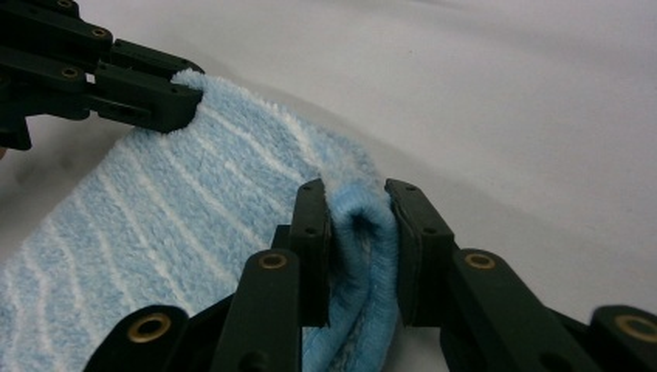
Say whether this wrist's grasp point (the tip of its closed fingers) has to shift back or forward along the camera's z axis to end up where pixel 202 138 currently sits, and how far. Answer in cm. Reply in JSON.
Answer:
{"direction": "forward", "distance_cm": 1.9}

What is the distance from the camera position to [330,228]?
78mm

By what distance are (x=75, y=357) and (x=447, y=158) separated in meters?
0.13

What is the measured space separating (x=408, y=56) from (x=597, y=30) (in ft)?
0.21

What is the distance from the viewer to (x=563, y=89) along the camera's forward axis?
113 millimetres

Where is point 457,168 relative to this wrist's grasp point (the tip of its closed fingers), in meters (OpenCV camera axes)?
(0.035, -0.012, 0.001)

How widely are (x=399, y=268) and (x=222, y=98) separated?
99 millimetres

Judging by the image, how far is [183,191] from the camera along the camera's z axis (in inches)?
4.67

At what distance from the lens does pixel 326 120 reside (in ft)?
0.46

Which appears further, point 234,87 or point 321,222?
point 234,87

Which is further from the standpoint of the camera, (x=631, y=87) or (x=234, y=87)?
(x=234, y=87)

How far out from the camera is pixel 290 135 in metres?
0.11

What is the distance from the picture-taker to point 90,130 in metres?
0.20

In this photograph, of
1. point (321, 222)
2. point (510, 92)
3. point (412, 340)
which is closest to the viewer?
point (321, 222)

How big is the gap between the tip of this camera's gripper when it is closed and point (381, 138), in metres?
0.03

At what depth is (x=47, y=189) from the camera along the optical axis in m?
0.19

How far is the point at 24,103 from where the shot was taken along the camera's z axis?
119 millimetres

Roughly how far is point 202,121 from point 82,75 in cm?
4.7

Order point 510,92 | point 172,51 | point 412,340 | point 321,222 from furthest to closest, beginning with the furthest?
point 172,51 > point 510,92 > point 412,340 > point 321,222

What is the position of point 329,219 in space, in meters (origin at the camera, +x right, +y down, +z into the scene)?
(0.000, 0.008, 0.078)

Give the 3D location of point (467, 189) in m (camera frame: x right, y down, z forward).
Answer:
(0.045, 0.001, 0.110)

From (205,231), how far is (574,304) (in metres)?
0.10

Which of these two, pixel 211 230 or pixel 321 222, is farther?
pixel 211 230

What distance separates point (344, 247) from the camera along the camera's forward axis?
7.9 cm

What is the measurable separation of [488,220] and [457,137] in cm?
3.2

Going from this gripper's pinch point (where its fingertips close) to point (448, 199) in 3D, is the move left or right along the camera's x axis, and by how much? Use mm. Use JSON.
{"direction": "right", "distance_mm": 31}

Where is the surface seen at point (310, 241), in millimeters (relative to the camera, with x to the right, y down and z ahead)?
(-3, 11, 65)
